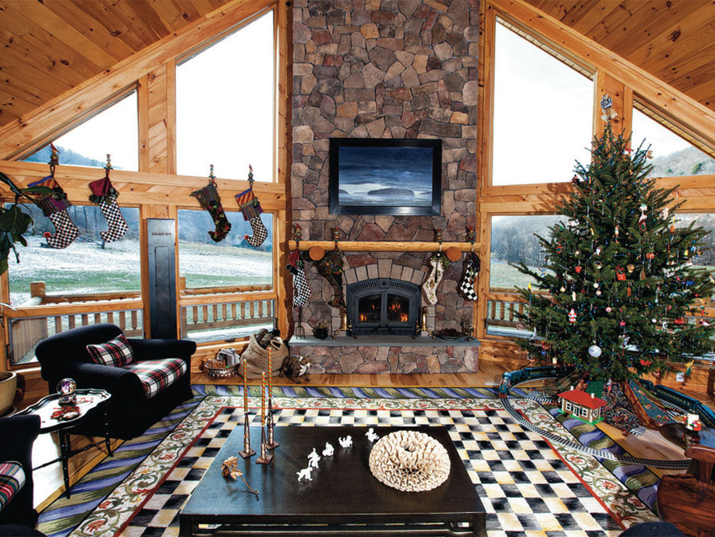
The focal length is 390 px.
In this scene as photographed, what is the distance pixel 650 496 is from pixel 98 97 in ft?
20.0

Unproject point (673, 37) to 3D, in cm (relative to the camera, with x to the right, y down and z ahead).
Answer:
(308, -225, 369)

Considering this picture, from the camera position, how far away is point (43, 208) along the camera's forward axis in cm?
409

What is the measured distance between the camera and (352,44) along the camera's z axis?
4.80 metres

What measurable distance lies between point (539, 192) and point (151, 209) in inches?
187

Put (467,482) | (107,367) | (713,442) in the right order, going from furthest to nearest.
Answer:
(107,367) → (713,442) → (467,482)

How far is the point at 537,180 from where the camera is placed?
5032 millimetres

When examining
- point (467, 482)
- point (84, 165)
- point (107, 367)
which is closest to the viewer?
point (467, 482)

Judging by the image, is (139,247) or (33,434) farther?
(139,247)

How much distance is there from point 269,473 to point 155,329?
3.14 m

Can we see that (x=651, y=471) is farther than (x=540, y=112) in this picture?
No

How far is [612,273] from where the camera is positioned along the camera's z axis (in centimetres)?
327

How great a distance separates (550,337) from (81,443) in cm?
415

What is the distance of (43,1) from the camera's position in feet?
10.3

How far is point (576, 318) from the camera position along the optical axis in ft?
11.6

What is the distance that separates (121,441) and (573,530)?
3272mm

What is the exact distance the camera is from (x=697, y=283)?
320 cm

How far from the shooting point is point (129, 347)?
3.63m

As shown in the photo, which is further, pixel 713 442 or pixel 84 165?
pixel 84 165

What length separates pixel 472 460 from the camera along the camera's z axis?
2.85 meters

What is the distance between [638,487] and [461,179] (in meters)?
3.52

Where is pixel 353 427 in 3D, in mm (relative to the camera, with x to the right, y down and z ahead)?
(-23, 1069, 2621)

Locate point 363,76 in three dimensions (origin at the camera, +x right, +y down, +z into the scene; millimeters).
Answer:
(83, -2382, 4816)
